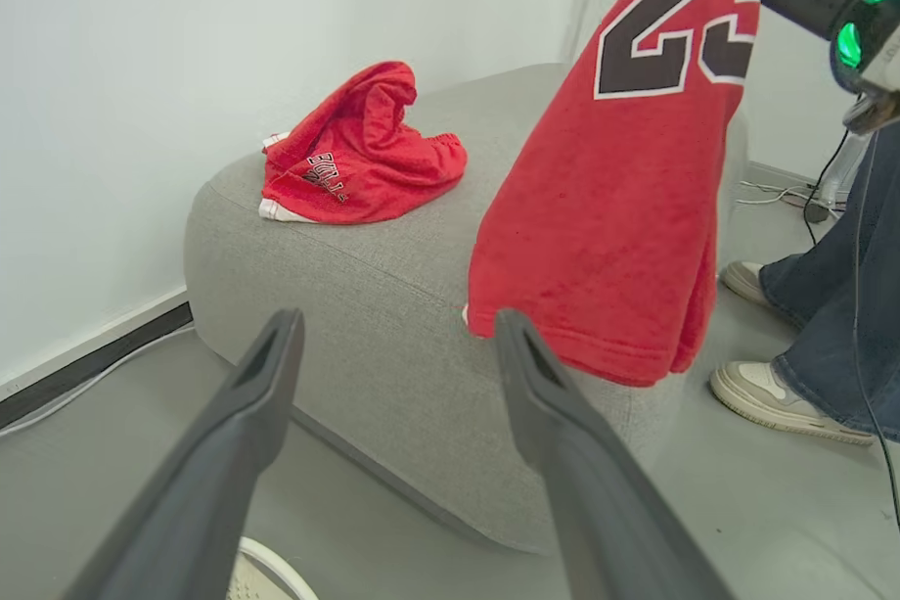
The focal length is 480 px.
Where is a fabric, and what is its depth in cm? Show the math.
Position in the image: (358, 170)
Endpoints: (314, 110), (388, 219)
Apparent size = √((388 - 314)² + (219 - 110)²) = 132 px
Actual size ≈ 12.3 cm
Depth = focal length · actual size / apparent size = 480 · 12.3 / 132 = 44.7 cm
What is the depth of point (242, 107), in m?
0.689
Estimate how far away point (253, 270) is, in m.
0.469
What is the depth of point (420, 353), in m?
0.383
